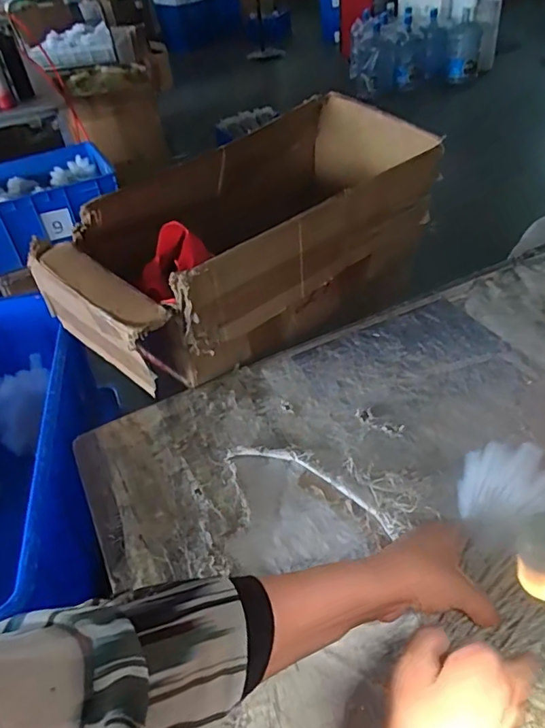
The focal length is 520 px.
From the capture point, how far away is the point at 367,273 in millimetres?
862

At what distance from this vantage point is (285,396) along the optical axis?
2.168 ft

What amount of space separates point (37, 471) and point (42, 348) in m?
0.359

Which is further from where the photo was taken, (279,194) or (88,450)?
(279,194)

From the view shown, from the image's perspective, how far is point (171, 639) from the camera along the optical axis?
1.031 ft

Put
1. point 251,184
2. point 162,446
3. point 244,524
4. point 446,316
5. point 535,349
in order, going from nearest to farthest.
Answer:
point 244,524 < point 162,446 < point 535,349 < point 446,316 < point 251,184

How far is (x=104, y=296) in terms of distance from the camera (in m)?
0.625

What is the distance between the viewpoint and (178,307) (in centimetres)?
59.6

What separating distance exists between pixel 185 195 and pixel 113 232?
0.426 ft

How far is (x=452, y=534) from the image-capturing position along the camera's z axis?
400 millimetres

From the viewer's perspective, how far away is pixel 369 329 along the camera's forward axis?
2.477 ft

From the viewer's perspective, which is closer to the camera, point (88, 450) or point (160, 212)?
point (88, 450)

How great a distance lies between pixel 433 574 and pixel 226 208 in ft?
2.149

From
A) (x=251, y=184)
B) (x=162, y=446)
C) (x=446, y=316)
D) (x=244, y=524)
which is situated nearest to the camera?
(x=244, y=524)

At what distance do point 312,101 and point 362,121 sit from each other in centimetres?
9.9

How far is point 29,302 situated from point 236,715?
71.4 cm

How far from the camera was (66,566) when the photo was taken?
0.503 m

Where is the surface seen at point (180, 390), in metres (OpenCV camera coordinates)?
(-0.126, 0.037, 0.706)

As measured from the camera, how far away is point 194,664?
31.5cm

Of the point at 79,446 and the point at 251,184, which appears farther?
the point at 251,184

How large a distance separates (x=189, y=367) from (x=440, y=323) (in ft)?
1.198

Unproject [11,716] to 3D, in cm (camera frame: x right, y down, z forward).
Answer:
(-12.2, 16.4, 24.0)

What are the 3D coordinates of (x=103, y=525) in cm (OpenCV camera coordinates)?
(-18.1, 17.3, 55.2)
